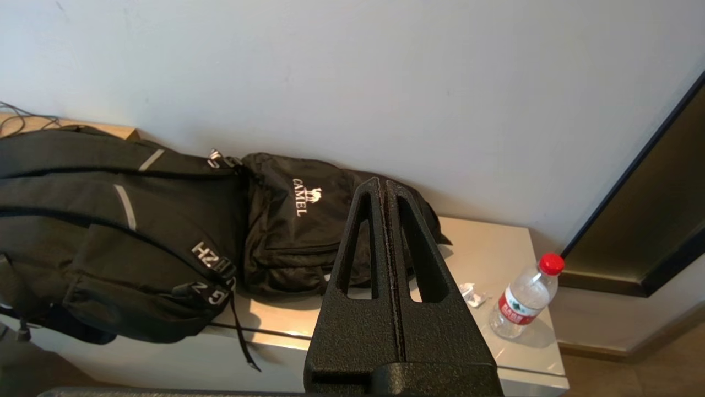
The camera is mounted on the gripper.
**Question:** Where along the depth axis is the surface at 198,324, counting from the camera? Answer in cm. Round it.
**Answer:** Estimated at 53 cm.

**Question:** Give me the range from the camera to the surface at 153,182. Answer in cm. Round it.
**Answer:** I'd estimate 56 cm.

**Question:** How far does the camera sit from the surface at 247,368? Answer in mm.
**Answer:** Approximately 705 mm.

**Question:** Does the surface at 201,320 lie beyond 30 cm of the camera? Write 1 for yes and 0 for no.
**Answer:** 1

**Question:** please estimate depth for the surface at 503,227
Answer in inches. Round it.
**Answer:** Maybe 32 in.

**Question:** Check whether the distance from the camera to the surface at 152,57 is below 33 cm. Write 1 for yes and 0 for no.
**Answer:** 0

